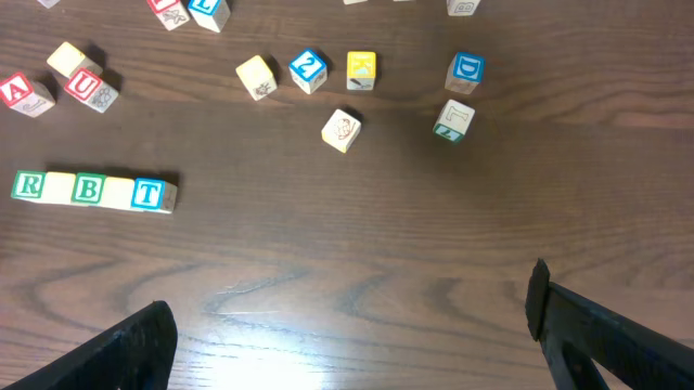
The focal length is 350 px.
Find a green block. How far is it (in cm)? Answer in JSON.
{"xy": [90, 182], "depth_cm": 35.0}
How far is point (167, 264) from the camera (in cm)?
36.8
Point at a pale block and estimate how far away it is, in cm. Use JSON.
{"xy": [341, 130], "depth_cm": 36.3}
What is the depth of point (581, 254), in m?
0.375
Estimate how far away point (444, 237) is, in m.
0.376
